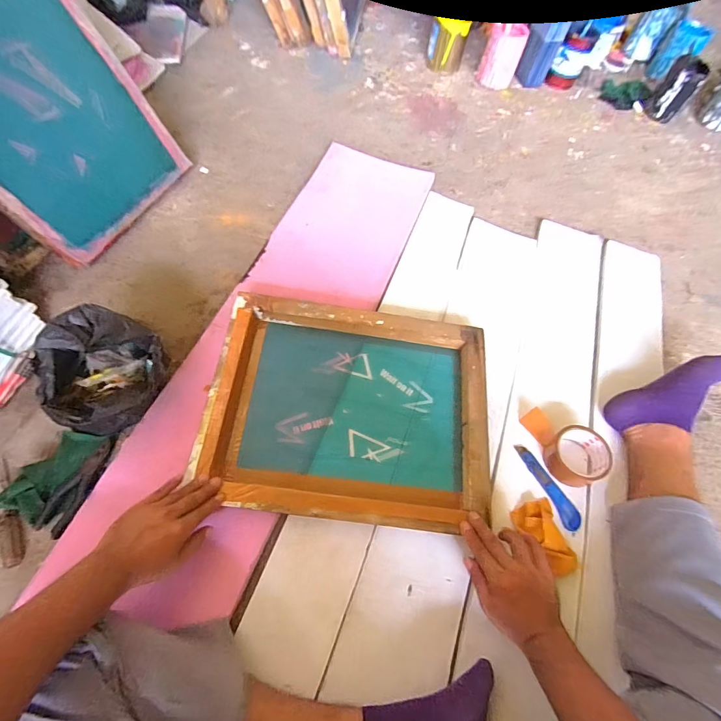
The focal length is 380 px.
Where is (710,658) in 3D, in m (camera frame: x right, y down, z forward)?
(0.398, 0.339, 0.436)

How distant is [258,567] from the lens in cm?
56.2

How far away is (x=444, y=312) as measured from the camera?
0.764 metres

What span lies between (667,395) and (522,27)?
3.173 ft

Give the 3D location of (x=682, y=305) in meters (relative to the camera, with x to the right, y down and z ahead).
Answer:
(0.697, -0.119, 0.832)

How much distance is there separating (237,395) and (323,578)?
13.09 inches

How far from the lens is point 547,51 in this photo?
100.6 centimetres

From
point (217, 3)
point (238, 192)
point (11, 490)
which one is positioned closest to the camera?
point (11, 490)

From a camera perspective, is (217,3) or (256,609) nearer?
(256,609)

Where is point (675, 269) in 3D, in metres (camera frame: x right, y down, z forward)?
(0.712, -0.207, 0.869)

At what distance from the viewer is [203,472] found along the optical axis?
0.569m

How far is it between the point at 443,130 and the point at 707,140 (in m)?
0.739

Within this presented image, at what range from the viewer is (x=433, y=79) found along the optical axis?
3.555 ft

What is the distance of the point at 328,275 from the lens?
31.58 inches

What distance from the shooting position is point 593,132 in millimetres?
1045

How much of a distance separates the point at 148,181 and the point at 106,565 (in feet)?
2.393

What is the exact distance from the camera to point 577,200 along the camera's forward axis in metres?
0.936

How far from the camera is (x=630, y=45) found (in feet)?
3.783

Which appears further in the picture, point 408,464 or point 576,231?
point 576,231

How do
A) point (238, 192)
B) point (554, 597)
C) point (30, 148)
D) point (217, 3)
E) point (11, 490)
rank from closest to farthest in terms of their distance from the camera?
point (554, 597)
point (11, 490)
point (30, 148)
point (238, 192)
point (217, 3)

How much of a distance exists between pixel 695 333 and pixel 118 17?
1535 mm

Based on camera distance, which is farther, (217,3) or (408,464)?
(217,3)

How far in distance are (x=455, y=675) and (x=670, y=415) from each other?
1.741ft
